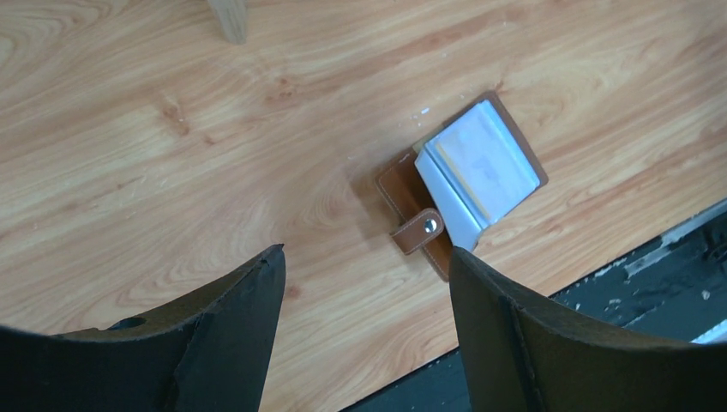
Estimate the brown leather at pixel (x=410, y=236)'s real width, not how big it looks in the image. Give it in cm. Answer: approximately 2.0 cm
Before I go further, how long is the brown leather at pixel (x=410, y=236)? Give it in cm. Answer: approximately 3.8 cm
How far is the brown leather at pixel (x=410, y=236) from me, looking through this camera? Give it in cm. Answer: approximately 27.1 cm
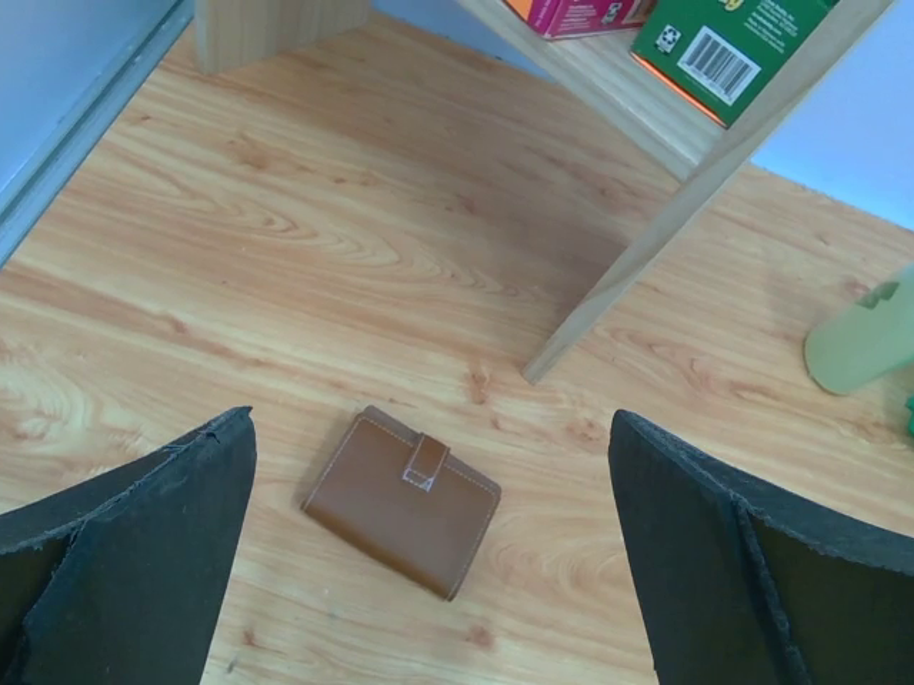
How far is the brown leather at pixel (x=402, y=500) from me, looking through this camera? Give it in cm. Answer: approximately 36.8 cm
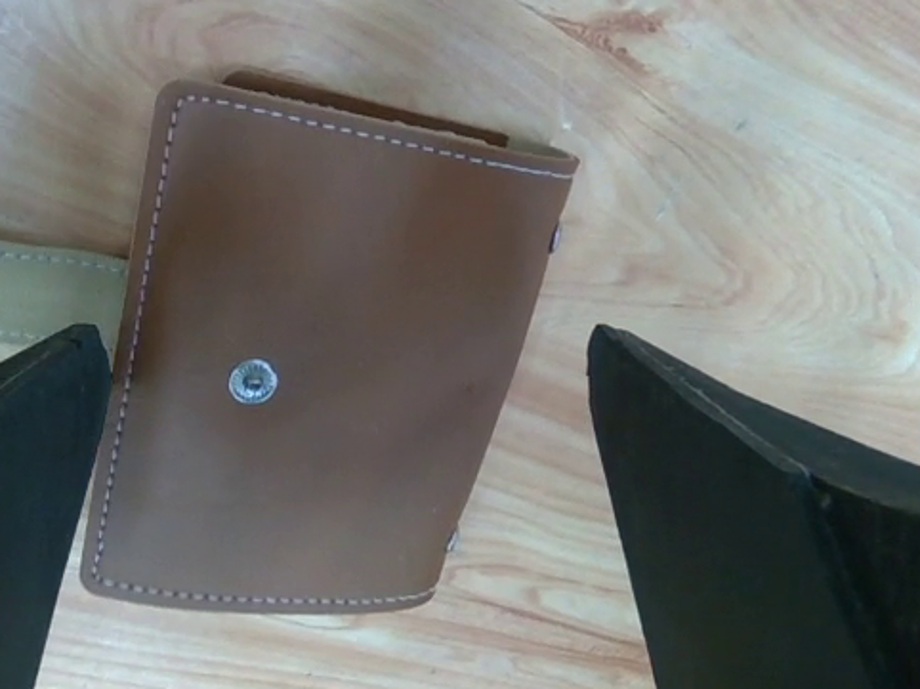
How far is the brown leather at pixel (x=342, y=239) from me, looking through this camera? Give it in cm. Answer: approximately 14.6 cm
